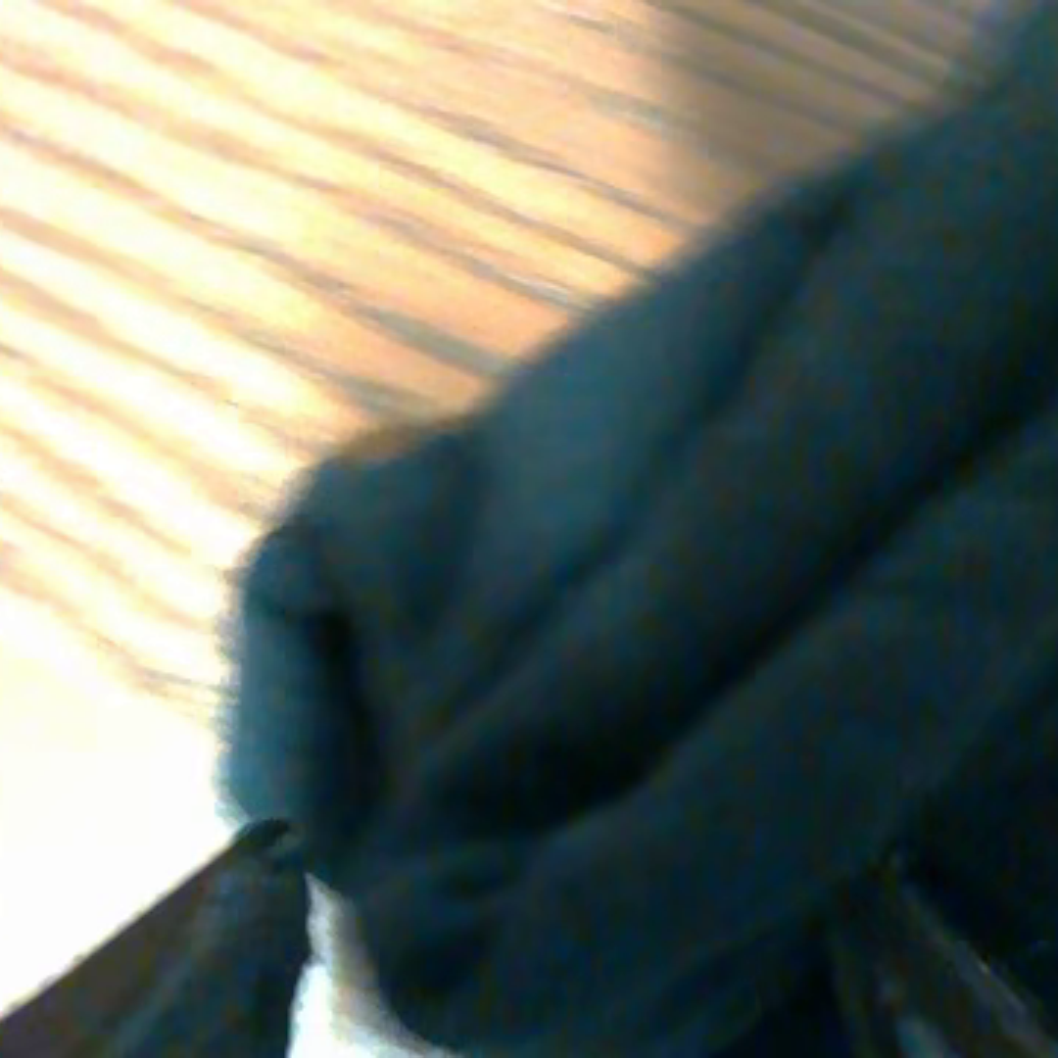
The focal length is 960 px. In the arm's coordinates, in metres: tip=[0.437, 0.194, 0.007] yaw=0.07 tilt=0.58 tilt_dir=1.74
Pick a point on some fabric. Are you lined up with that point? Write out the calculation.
Fabric: at (956, 545)
Spot straight below the gripper: (567, 866)
Error right in the image ≈ 0.039 m
Error up in the image ≈ 0.033 m
Image right, in the arm's axes = (cos(yaw), sin(yaw)) = (cos(0.07), sin(0.07)) = (0.998, 0.070)
Image up, in the arm's axes = (-sin(yaw), cos(yaw)) = (-0.070, 0.998)
Move = error right · image right + error up · image up = 0.039 · (0.998, 0.070) + 0.033 · (-0.070, 0.998) = (0.037, 0.036) m
Goal = tip + move = (0.437, 0.194) + (0.037, 0.036) = (0.474, 0.230) m
Length of the move = √(0.037² + 0.036²) = 0.052 m
Lined up (within 0.02 m)? 0.052 ≥ 0.02, so no
